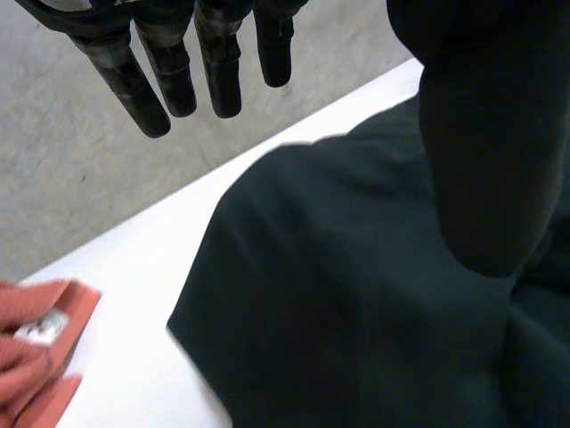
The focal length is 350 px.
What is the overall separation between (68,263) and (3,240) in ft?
0.345

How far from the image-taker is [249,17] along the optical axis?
0.648m

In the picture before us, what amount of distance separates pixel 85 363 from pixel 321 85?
66.8cm

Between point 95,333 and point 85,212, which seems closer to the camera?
point 95,333

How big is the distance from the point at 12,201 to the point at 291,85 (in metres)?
0.545

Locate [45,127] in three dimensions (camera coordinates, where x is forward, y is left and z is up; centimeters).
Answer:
(54.7, 37.9, 14.2)

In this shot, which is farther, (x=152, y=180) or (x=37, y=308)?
(x=152, y=180)

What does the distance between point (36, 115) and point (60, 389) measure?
42.9cm

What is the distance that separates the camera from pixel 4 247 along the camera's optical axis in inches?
22.30

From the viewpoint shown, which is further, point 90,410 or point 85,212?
point 85,212

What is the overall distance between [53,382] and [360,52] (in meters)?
0.802

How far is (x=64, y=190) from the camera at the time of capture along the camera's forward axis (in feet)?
1.922

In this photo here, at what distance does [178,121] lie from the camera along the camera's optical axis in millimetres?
641

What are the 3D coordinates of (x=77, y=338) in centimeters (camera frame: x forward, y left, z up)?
(36.7, 22.1, -12.9)

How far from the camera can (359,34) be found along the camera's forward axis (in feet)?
2.539

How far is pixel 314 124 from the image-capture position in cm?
70.2

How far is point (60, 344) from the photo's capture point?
342 mm

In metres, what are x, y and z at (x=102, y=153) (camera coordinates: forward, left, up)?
(0.598, 0.315, 0.109)

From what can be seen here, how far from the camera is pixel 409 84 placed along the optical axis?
26.86 inches

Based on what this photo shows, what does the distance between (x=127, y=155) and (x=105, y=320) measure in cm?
33.7

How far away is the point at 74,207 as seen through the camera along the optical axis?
23.64 inches
